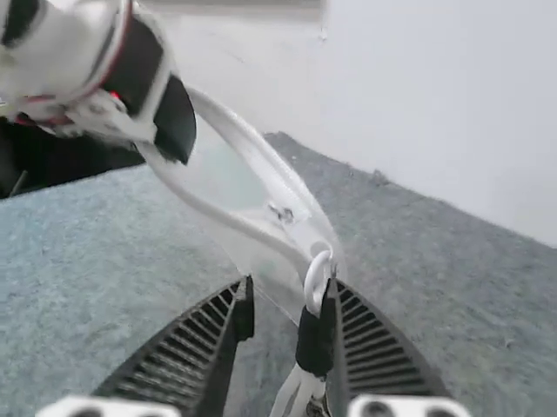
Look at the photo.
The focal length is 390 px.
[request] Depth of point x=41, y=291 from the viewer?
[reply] 0.395 m
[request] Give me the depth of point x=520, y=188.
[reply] 0.476 m
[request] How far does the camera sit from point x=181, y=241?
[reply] 0.463 m
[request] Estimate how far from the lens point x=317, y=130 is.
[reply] 0.719 m
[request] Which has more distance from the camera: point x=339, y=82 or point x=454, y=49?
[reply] point x=339, y=82
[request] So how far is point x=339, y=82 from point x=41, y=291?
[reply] 0.510 m
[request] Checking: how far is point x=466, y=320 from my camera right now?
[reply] 0.355 m
